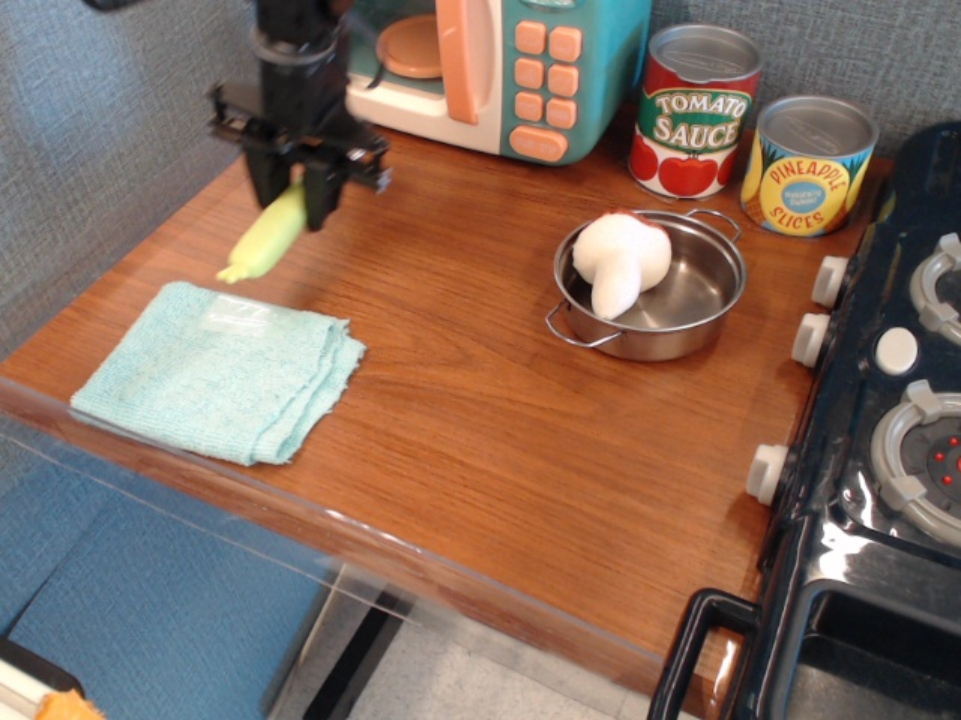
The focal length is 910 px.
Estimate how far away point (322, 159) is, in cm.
47.4
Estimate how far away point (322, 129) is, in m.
0.467
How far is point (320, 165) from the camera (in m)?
0.473
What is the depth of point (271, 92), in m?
0.452
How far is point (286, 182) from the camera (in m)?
0.518
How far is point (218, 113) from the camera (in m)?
0.485
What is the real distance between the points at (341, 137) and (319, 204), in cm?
4.4
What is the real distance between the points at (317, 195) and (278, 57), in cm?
8.3
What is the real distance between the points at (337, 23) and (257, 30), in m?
0.038
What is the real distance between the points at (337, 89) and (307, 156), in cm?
3.8
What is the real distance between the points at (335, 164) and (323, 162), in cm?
0.6
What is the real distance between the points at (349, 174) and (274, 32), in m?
0.084
